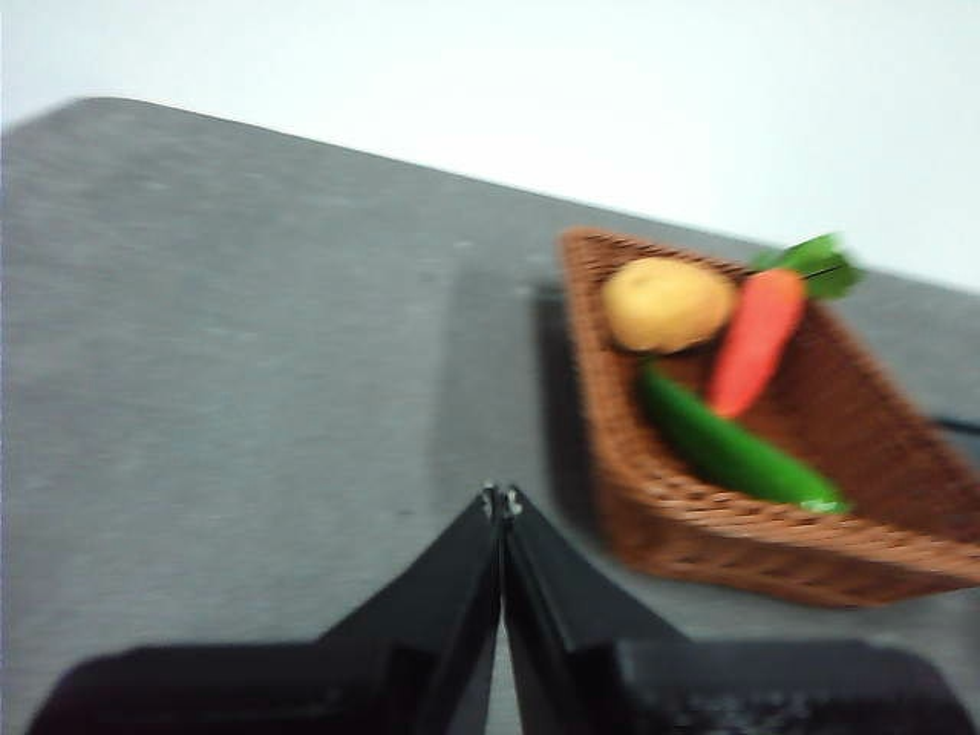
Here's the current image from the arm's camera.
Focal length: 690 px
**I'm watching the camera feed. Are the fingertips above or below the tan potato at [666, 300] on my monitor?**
below

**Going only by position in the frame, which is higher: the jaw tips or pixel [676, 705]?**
the jaw tips

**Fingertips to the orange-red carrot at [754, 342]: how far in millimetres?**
338 mm

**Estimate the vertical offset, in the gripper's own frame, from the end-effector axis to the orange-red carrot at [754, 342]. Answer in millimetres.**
down 63 mm

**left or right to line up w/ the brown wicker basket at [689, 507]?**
right

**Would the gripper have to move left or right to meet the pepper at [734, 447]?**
right

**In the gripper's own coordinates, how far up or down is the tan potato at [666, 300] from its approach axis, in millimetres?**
down 39 mm

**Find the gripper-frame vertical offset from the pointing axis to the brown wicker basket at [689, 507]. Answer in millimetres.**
down 64 mm

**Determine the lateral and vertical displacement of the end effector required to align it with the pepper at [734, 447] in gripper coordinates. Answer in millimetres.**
right 115 mm; down 85 mm

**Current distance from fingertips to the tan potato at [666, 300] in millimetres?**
319 mm

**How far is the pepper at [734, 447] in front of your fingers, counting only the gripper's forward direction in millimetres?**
193 mm

